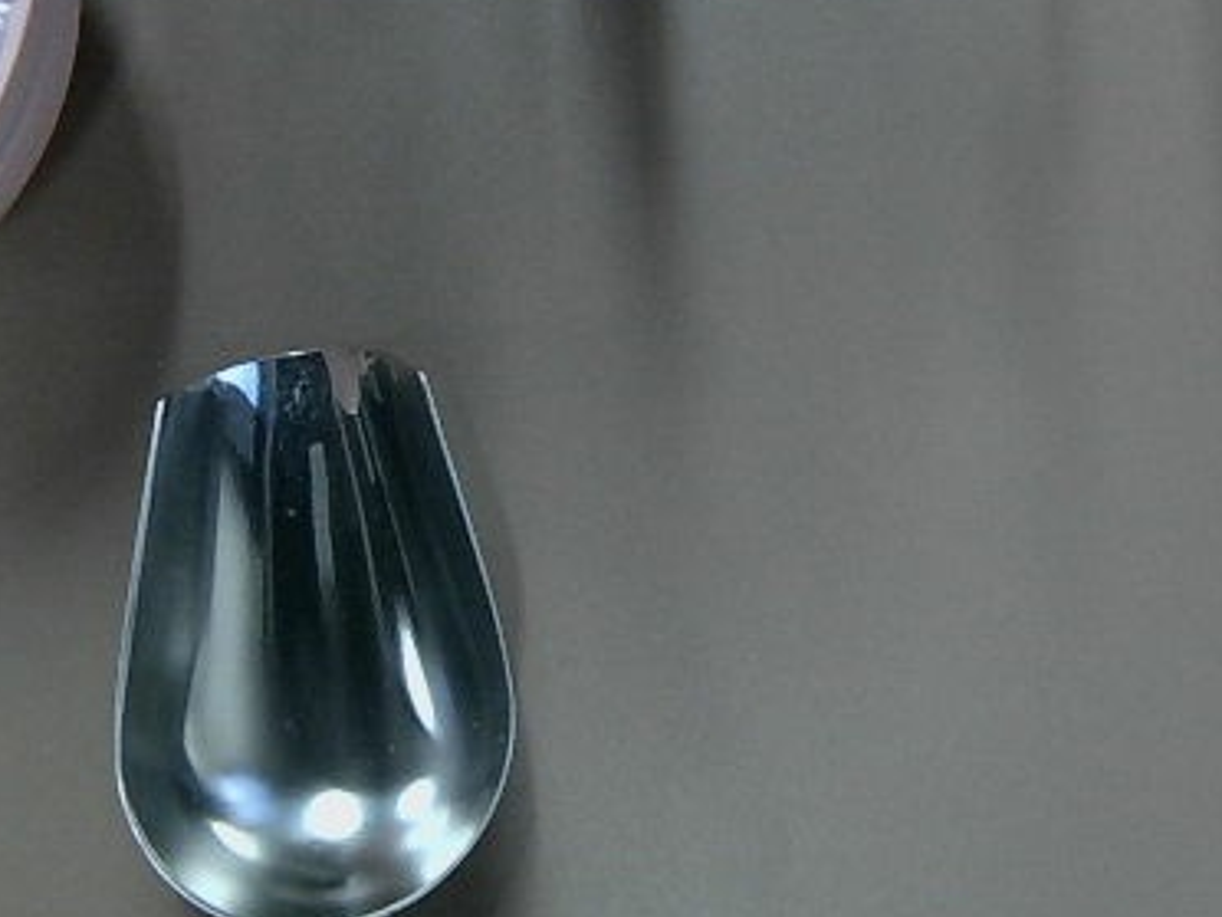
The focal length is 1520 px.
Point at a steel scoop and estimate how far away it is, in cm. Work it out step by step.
Location: (316, 672)
Edges: (123, 808), (497, 808)
Span in pixels = 497 - 123 = 374 px
Real span: about 9.0 cm
Distance from the camera = focal length * real span / span in pixels = 1520 * 9.0 / 374 = 36.6 cm
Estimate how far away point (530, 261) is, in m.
0.412
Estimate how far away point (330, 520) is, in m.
0.392
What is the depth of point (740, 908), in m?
0.406
